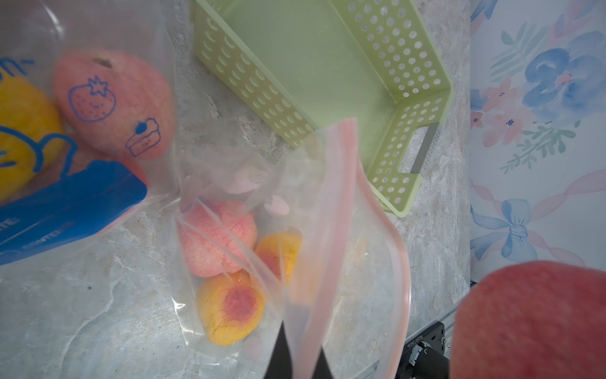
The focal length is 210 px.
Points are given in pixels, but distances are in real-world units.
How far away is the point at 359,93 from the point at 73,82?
1.036ft

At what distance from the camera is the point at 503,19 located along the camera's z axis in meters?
0.484

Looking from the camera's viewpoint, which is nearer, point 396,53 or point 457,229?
point 396,53

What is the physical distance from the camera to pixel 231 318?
0.179 m

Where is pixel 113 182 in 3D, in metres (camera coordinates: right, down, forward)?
(-0.112, -0.006, 0.128)

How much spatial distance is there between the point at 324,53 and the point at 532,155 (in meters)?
0.520

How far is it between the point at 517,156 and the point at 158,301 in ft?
2.358

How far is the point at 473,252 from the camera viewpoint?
0.570m

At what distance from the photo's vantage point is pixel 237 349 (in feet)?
0.796

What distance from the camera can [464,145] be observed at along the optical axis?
49.3cm

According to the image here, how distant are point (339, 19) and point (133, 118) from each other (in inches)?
11.81

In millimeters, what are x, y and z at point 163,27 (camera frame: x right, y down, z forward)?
(-125, -143, 195)

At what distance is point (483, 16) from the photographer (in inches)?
20.15

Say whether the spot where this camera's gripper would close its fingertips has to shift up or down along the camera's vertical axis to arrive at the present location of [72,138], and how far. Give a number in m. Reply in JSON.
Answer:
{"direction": "up", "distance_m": 0.075}

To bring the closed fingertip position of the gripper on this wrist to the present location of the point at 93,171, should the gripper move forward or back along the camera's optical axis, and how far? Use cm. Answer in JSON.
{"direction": "forward", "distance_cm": 2.2}

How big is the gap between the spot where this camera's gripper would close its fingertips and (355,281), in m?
0.264

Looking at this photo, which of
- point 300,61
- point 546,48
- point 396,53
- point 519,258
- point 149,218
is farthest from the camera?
point 519,258

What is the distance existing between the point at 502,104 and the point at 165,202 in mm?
708

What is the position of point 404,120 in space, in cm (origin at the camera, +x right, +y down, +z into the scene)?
(17.3, -11.1, 34.5)

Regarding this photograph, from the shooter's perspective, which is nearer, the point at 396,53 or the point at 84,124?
the point at 84,124

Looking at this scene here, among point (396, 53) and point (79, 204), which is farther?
point (396, 53)

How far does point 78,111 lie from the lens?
98mm

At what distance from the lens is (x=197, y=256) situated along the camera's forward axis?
0.569ft

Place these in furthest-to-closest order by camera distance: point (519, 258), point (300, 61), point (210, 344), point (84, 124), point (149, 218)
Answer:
point (519, 258)
point (300, 61)
point (210, 344)
point (149, 218)
point (84, 124)

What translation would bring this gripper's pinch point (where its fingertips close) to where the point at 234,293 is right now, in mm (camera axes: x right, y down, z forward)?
(-55, 29, 85)

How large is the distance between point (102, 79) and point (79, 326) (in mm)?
194

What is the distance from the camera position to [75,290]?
173 millimetres
